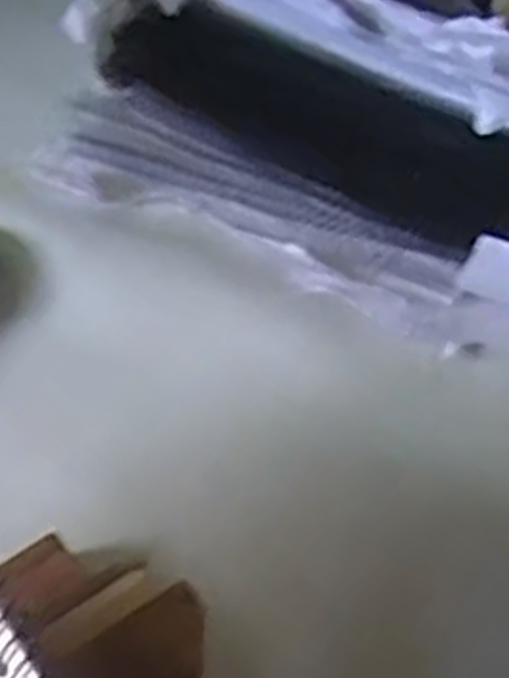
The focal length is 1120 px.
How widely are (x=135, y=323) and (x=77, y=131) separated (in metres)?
0.136

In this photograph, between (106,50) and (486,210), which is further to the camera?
(106,50)

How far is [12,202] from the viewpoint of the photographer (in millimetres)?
562

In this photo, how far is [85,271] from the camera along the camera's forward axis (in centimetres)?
54.2

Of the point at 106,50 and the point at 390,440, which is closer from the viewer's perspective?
the point at 390,440

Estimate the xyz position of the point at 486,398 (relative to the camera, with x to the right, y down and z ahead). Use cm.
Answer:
(10.3, 2.6, 49.8)

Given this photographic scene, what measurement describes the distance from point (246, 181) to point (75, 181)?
0.288ft

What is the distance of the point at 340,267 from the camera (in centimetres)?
53.3

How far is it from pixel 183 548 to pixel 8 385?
0.107m

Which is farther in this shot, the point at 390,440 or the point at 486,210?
the point at 486,210

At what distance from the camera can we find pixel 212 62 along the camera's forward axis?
626mm

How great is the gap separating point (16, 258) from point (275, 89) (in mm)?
175

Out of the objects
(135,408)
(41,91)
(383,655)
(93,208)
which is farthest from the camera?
(41,91)

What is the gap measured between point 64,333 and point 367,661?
198mm

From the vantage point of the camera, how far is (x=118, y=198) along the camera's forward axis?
1.884 ft

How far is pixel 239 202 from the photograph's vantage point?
1.870 ft

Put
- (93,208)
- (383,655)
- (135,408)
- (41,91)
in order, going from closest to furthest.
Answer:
(383,655) < (135,408) < (93,208) < (41,91)

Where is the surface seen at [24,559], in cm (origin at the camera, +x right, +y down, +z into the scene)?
(-8.6, 8.2, 43.0)

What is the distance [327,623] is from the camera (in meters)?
0.462

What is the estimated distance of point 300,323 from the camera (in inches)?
20.44

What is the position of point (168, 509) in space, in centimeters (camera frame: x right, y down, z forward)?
(-3.7, 7.2, 48.7)

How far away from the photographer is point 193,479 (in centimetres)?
49.2

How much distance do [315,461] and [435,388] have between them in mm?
63
